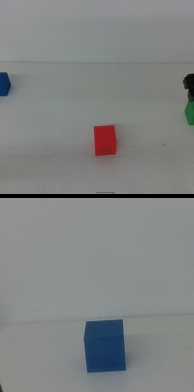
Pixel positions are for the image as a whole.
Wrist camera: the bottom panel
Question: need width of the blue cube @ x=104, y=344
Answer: 2.0in, roughly.

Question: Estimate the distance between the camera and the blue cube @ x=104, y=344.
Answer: Its depth is about 19.4in.

